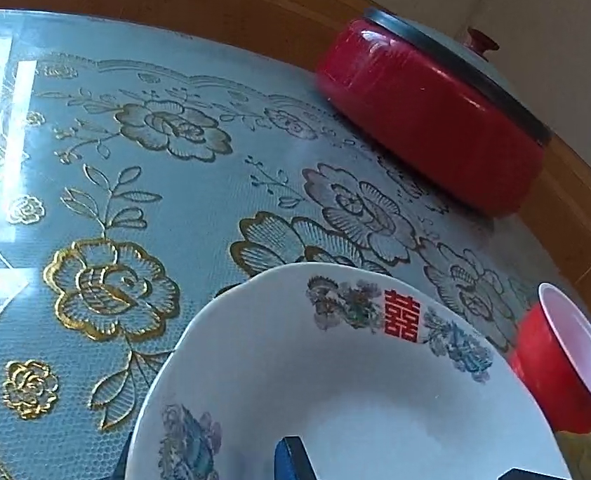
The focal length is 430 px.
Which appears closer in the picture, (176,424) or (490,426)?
(176,424)

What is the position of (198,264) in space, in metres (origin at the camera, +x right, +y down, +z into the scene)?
(-0.046, 0.012, 0.201)

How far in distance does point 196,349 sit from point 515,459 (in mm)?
165

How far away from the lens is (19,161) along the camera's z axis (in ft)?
0.638

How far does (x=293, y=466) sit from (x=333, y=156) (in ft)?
1.105

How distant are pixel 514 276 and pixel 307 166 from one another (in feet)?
0.883

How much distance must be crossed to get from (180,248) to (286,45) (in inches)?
47.52

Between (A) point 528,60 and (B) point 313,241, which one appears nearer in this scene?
(B) point 313,241

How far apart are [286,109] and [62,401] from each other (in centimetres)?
38.9

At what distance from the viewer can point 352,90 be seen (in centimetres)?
48.1

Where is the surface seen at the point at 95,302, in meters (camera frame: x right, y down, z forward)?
(-0.079, 0.023, 0.156)

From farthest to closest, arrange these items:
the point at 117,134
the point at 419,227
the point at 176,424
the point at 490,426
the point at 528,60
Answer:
the point at 528,60, the point at 419,227, the point at 117,134, the point at 490,426, the point at 176,424

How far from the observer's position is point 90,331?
14.5 cm

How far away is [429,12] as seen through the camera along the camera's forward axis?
54.16 inches

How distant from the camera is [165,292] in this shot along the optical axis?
17.9cm

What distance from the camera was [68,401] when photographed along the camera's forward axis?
0.396 feet

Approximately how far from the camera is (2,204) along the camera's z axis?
167 millimetres

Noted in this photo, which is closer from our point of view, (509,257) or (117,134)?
(117,134)

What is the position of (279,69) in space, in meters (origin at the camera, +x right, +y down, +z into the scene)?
(-0.014, -0.243, 0.581)

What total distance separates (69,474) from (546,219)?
147.5 cm

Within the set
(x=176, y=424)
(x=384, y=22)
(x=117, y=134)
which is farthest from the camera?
(x=384, y=22)

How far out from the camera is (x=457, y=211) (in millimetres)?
486

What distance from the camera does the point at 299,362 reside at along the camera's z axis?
0.501 feet
